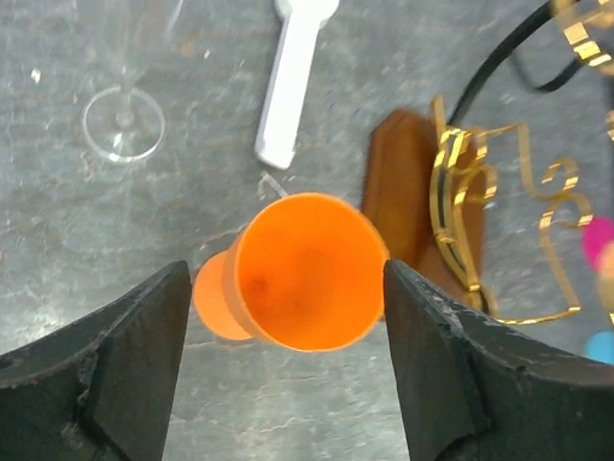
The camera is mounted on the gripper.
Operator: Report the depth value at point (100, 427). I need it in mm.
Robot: 81
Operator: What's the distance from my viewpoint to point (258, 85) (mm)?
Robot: 436
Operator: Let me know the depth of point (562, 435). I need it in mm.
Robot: 55
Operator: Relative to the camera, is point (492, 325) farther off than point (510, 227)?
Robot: No
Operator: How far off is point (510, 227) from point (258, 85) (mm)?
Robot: 309
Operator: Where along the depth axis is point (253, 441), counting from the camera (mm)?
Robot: 372
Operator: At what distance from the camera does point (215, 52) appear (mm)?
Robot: 426
